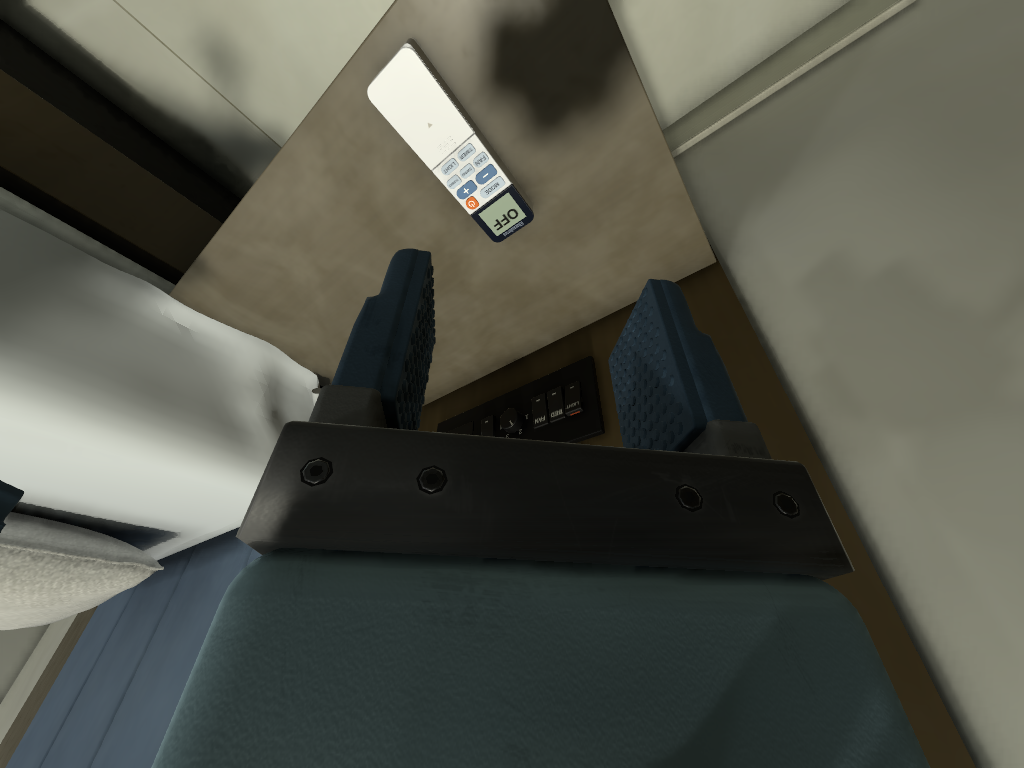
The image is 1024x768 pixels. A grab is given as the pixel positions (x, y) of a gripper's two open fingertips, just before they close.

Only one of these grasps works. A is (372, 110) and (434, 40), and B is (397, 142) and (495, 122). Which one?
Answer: B

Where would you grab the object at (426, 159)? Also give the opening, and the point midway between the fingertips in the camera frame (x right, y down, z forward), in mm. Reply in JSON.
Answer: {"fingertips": [[432, 178], [493, 126]], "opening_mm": 74, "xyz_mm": [-46, -209, 358]}

